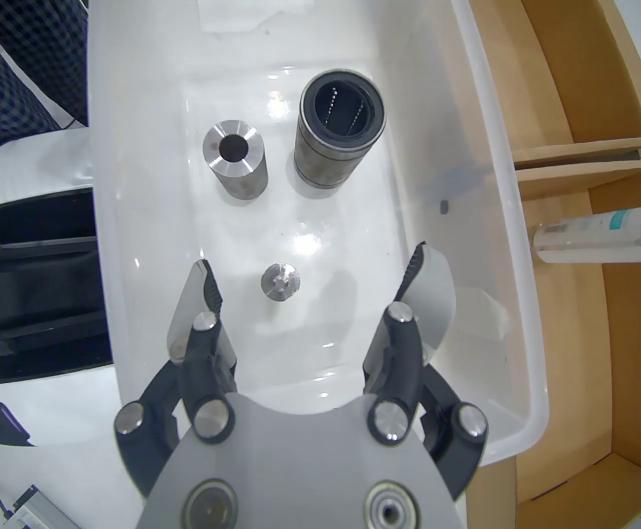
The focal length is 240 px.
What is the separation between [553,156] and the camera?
0.511 feet

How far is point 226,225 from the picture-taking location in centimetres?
19.7

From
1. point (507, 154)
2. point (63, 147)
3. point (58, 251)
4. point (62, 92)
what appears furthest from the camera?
point (62, 92)

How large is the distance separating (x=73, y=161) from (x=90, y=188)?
0.061m

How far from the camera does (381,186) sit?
8.38 inches

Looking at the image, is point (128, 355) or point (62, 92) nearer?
point (128, 355)

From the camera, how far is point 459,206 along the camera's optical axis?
145 mm

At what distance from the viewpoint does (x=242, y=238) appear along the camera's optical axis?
0.198 meters

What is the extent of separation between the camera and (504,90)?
0.227m

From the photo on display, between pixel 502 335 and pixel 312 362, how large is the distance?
0.450 ft

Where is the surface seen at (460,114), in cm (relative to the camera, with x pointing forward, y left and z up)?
(13.2, -8.6, 7.9)

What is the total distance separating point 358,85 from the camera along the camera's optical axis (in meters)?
0.139

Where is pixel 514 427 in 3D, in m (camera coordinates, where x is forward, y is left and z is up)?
(0.116, -0.109, -0.093)

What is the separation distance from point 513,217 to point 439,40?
115 millimetres

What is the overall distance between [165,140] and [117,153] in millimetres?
82

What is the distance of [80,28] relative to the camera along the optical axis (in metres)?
0.461

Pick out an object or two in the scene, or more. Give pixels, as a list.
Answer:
- clear bin (502,199)
- bottle (586,236)

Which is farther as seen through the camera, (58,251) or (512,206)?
(58,251)
